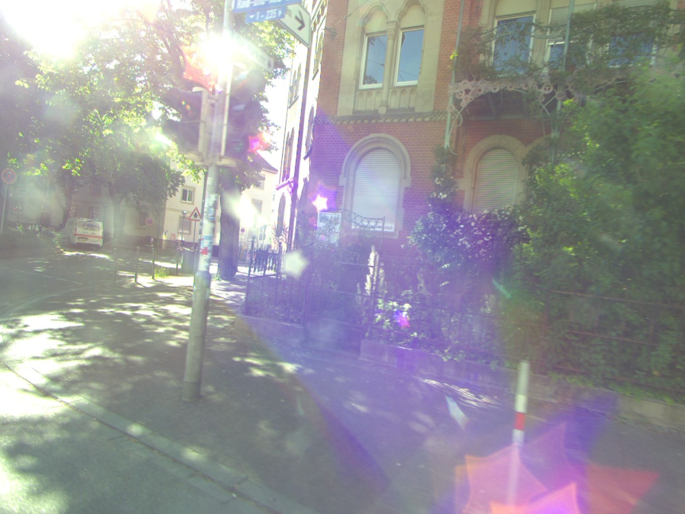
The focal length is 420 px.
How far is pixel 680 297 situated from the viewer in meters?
4.51

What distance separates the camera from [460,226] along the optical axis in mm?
9087

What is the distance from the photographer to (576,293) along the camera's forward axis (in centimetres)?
505

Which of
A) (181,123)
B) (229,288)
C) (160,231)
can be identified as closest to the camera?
(181,123)

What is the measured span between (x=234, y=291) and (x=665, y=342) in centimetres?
1047

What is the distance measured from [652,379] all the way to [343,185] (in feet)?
30.0

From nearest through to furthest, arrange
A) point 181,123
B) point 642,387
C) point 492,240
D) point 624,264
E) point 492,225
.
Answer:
point 181,123
point 642,387
point 624,264
point 492,225
point 492,240

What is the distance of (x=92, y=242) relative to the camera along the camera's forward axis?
28791 millimetres

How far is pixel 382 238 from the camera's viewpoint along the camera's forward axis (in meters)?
9.97

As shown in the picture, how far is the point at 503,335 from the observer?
18.1 feet

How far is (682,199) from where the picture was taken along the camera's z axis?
4207mm

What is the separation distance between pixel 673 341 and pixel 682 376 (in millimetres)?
351

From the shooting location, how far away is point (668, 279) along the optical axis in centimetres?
447

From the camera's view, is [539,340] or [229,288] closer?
[539,340]

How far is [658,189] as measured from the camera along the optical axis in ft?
14.0

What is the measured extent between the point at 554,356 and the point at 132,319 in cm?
666

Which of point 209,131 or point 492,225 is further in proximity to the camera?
point 492,225

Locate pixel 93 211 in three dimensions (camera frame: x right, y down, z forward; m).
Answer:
(-27.58, -4.86, 46.98)

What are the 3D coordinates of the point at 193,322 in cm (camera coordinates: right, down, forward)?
(-264, 112, 742)

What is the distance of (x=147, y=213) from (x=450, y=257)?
136 feet

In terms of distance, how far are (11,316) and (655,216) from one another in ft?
30.0

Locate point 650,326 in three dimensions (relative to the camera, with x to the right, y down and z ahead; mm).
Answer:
(3471, 756, 4738)

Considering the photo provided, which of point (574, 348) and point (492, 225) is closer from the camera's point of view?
point (574, 348)
